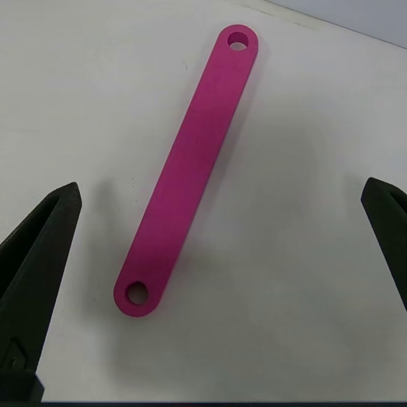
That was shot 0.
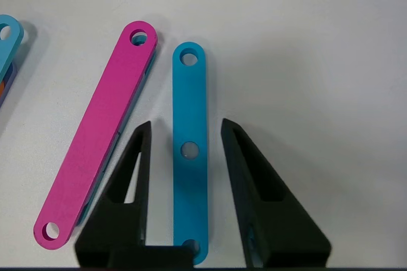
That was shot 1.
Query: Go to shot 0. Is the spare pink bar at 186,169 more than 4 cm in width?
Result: No
